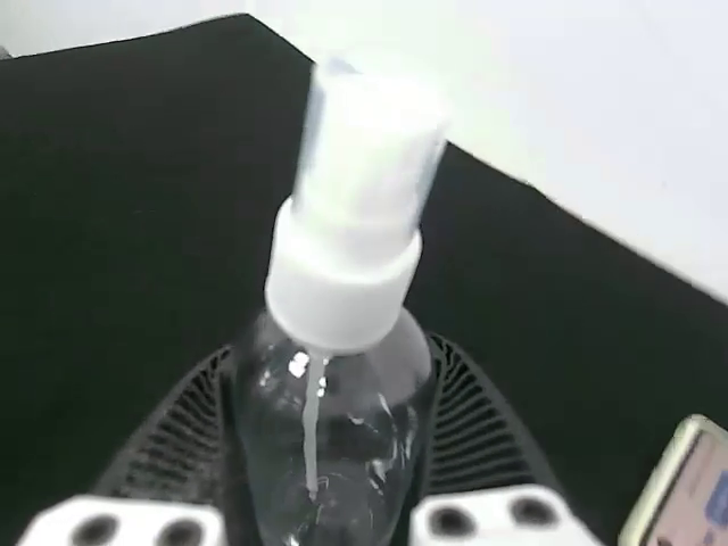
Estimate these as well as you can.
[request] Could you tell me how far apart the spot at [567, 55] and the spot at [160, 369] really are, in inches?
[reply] 10.5
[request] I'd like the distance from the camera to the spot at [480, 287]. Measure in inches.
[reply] 9.5
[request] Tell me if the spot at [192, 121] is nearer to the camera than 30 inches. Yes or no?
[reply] yes
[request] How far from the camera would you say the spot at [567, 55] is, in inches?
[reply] 11.5
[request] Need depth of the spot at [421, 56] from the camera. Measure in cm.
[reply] 34.6
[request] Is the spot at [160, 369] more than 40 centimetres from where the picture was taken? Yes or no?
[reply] no
